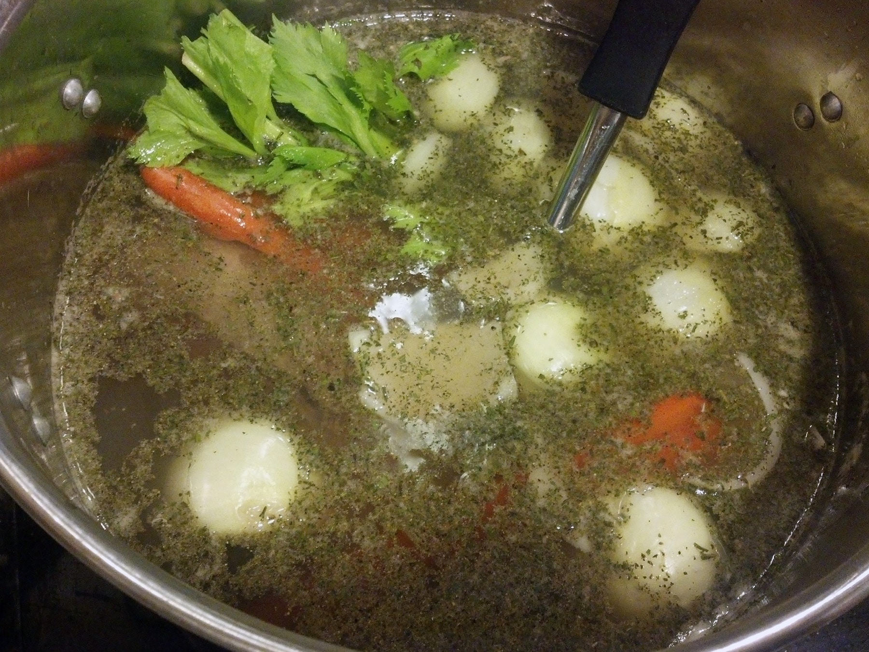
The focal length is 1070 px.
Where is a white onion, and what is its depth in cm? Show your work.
Location: (237, 476)
Edge pixels: (173, 495), (295, 457)
Size in the image = √((295 − 173)² + (495 − 457)²) = 128 px
Real size ≈ 5.0 cm
Distance from the camera = focal length × real size / size in the image = 1070 × 5.0 / 128 = 41.8 cm
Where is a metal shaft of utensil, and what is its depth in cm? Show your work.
Location: (585, 164)
Edge pixels: (555, 228), (611, 108)
Size in the image = √((611 − 555)² + (228 − 108)²) = 132 px
Real size ≈ 5.5 cm
Distance from the camera = focal length × real size / size in the image = 1070 × 5.5 / 132 = 44.6 cm
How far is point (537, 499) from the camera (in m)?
0.43
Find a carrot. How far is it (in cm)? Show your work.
Location: (230, 217)
Edge pixels: (142, 168), (322, 267)
Size in the image = √((322 − 142)² + (267 − 168)²) = 205 px
Real size ≈ 9.1 cm
Distance from the camera = focal length × real size / size in the image = 1070 × 9.1 / 205 = 47.5 cm
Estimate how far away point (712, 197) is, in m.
0.50
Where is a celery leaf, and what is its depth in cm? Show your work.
Location: (334, 86)
Edge pixels: (271, 32), (395, 145)
Size in the image = √((395 − 271)² + (145 − 32)²) = 168 px
Real size ≈ 7.5 cm
Distance from the camera = focal length × real size / size in the image = 1070 × 7.5 / 168 = 47.8 cm
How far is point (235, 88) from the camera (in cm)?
46.2
